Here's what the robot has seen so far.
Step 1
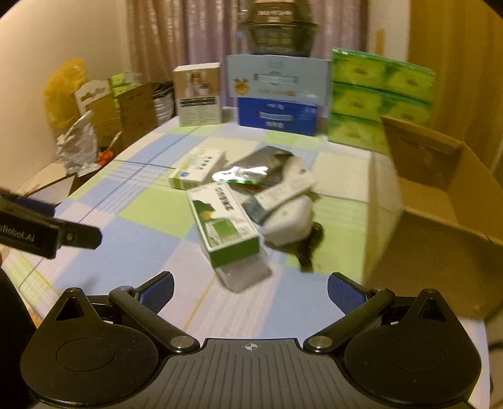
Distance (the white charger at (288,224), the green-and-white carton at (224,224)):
0.079 m
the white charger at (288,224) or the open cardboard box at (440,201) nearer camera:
the white charger
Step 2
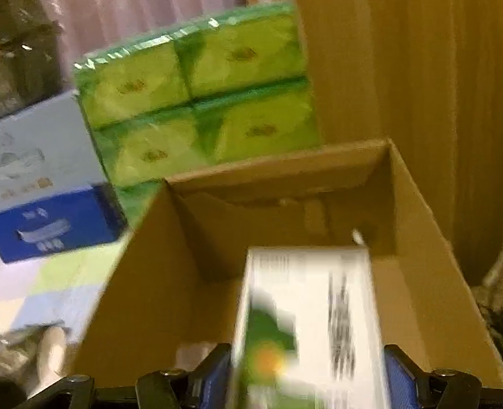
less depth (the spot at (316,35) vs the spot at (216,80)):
the spot at (216,80)
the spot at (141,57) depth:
0.449 m
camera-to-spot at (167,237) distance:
0.381 m
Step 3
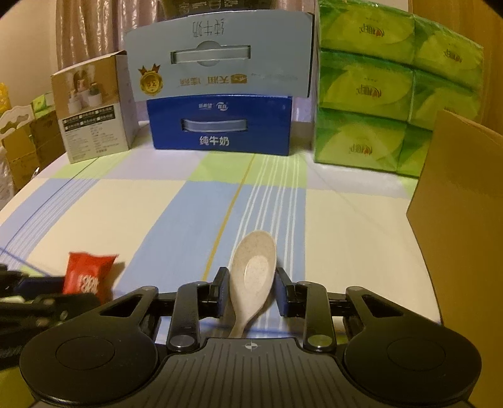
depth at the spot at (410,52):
0.193 m
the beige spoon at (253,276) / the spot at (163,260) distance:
0.086 m
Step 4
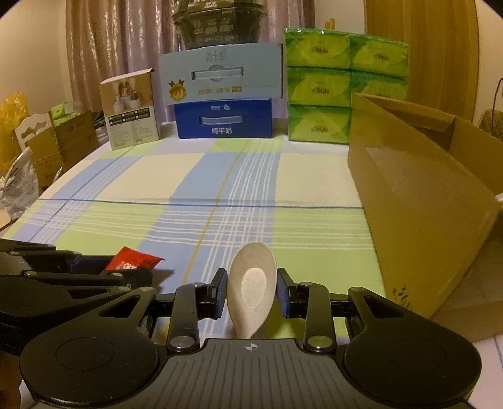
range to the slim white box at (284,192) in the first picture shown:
0.346 m
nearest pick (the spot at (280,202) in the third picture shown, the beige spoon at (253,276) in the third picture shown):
the beige spoon at (253,276) in the third picture shown
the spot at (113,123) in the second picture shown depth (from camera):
0.485 m
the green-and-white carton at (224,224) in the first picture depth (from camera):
0.255 m
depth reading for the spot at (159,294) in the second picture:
0.343 m
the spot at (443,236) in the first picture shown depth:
0.157 m
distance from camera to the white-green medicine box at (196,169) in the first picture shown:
0.430 m
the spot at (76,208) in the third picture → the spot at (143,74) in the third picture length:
0.220 m
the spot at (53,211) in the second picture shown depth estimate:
0.561 m
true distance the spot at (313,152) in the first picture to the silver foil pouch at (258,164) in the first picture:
0.231 m
